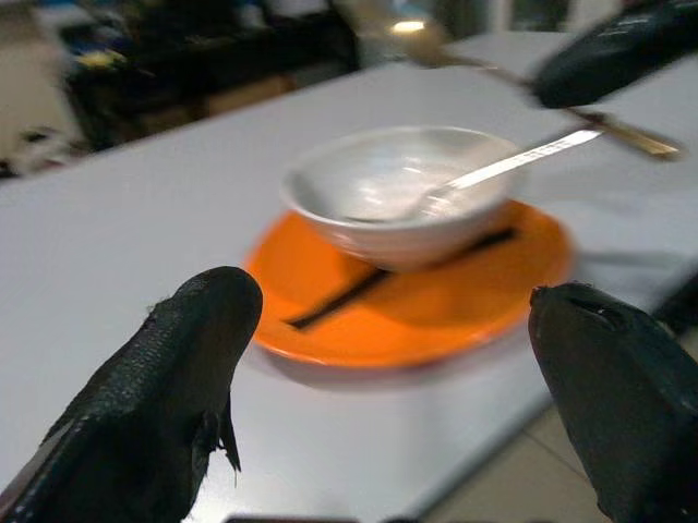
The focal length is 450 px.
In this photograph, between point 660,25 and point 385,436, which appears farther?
point 385,436

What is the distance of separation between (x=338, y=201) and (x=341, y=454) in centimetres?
17.9

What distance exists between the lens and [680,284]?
0.266 meters

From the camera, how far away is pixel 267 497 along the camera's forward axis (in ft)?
0.654

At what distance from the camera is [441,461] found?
0.665 ft

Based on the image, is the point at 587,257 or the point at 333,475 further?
the point at 587,257

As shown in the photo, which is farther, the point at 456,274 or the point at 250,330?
the point at 456,274

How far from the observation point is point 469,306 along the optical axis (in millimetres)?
267

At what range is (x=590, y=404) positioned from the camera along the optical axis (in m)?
0.078

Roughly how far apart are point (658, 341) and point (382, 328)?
19.9cm

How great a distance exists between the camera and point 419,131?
1.107 feet

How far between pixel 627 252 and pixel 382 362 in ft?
0.617

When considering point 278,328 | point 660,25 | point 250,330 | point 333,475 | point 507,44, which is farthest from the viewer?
point 507,44

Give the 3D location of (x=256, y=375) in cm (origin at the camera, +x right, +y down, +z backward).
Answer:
(-5.5, 6.6, -25.5)

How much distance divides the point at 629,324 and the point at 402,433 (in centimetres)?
16.3

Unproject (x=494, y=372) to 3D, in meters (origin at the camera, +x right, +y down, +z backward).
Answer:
(0.075, 0.059, -0.234)

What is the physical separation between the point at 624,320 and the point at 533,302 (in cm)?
3.0

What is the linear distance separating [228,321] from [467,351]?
18.8 centimetres

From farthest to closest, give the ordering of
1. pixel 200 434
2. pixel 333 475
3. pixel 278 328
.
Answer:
pixel 278 328
pixel 333 475
pixel 200 434

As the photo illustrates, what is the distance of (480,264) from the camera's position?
0.295 meters

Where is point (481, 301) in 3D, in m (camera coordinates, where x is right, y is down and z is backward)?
(0.078, 0.025, -0.268)

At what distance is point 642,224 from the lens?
0.316m

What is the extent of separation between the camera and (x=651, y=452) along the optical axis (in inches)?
2.51
